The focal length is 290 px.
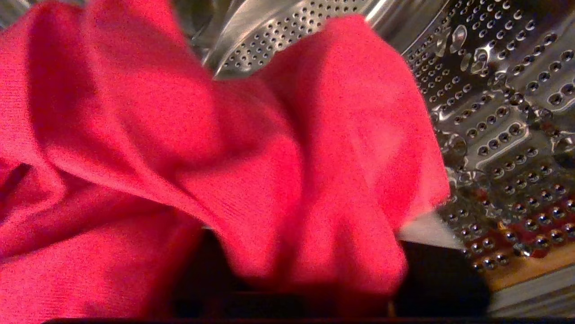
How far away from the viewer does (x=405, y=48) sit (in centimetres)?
39.0

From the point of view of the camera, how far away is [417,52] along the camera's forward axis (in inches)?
14.78

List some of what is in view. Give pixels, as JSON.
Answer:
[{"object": "perforated steel drum", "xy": [502, 113]}]

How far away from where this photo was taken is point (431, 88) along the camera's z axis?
1.164 ft

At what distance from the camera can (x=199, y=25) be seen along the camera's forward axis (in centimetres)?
42.0

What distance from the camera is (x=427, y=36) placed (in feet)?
1.20
